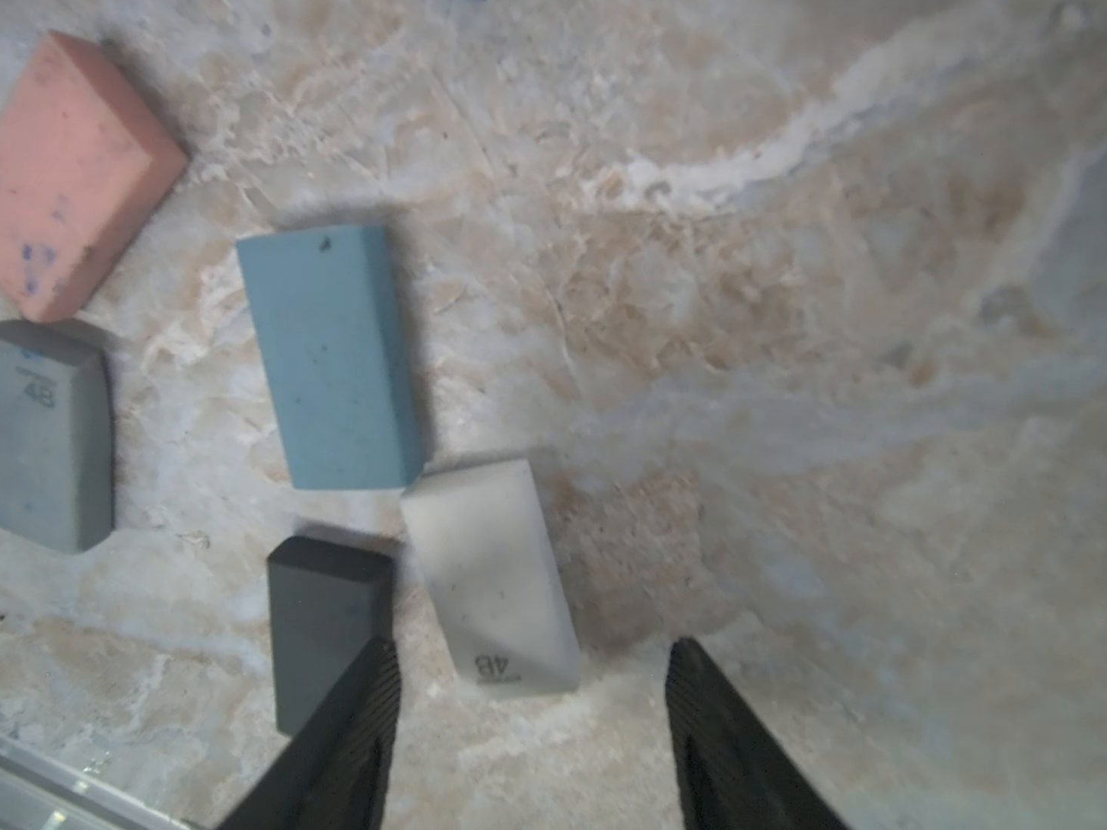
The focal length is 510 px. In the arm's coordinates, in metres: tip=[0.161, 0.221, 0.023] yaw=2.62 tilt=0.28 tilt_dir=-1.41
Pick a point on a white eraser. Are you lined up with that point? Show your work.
White eraser: pixel (471, 513)
Where the gripper would land: (544, 647)
Error right in the picture: about -0.014 m
Error up in the picture: about 0.025 m
Picture right, in the arm's axes = (cos(yaw), sin(yaw)) = (cos(2.62), sin(2.62)) = (-0.867, 0.498)
Picture up, in the arm's axes = (-sin(yaw), cos(yaw)) = (-0.498, -0.867)
Move = error right * picture right + error up * picture up = -0.014 * (-0.867, 0.498) + 0.025 * (-0.498, -0.867) = (0.000, -0.029) m
Target = tip + move = (0.161, 0.221) + (0.000, -0.029) = (0.161, 0.192) m
Length of the move = sqrt(0.000^2 + (-0.029)^2) = 0.029 m
Lined up (within 0.02 m)? 0.029 >= 0.02, so no
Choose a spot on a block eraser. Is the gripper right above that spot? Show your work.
Block eraser: pixel (319, 275)
Where the gripper would land: (544, 647)
Error right in the picture: about -0.039 m
Error up in the picture: about 0.065 m
Picture right, in the arm's axes = (cos(yaw), sin(yaw)) = (cos(2.62), sin(2.62)) = (-0.867, 0.498)
Picture up, in the arm's axes = (-sin(yaw), cos(yaw)) = (-0.498, -0.867)
Move = error right * picture right + error up * picture up = -0.039 * (-0.867, 0.498) + 0.065 * (-0.498, -0.867) = (0.001, -0.076) m
Target = tip + move = (0.161, 0.221) + (0.001, -0.076) = (0.162, 0.145) m
Length of the move = sqrt(0.001^2 + (-0.076)^2) = 0.076 m
Lined up (within 0.02 m)? 0.076 >= 0.02, so no
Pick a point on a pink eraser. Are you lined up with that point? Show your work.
Pink eraser: pixel (75, 171)
Where the gripper would land: (544, 647)
Error right in the picture: about -0.083 m
Error up in the picture: about 0.082 m
Picture right, in the arm's axes = (cos(yaw), sin(yaw)) = (cos(2.62), sin(2.62)) = (-0.867, 0.498)
Picture up, in the arm's axes = (-sin(yaw), cos(yaw)) = (-0.498, -0.867)
Move = error right * picture right + error up * picture up = -0.083 * (-0.867, 0.498) + 0.082 * (-0.498, -0.867) = (0.031, -0.112) m
Target = tip + move = (0.161, 0.221) + (0.031, -0.112) = (0.192, 0.109) m
Length of the move = sqrt(0.031^2 + (-0.112)^2) = 0.116 m
Lined up (within 0.02 m)? 0.116 >= 0.02, so no
